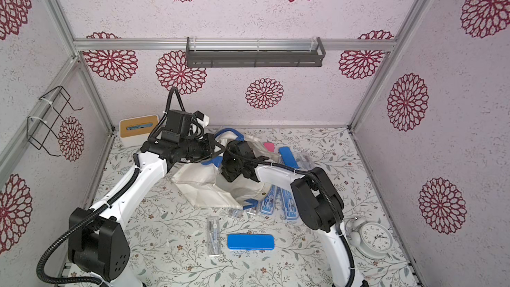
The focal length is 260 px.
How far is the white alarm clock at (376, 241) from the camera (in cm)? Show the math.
Edge pixels: (373, 259), (379, 223)
Real size: about 12.1 cm
Size in pixels = sqrt((379 - 373)^2 + (259 - 223)^2) = 36 px
Depth = focal length * real size / size in pixels = 260 * 12.1 / 36 = 87.4 cm
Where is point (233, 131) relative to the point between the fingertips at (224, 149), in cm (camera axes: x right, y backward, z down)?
2.9, -4.9, -5.8
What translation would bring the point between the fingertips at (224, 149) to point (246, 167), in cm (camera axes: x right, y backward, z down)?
6.9, -1.1, 6.0
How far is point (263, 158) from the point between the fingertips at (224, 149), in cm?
12.7
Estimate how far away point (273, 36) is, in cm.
94.3
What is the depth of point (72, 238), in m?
0.459
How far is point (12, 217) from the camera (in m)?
0.700
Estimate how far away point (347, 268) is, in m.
0.639
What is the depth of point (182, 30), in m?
0.926
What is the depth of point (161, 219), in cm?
94.8
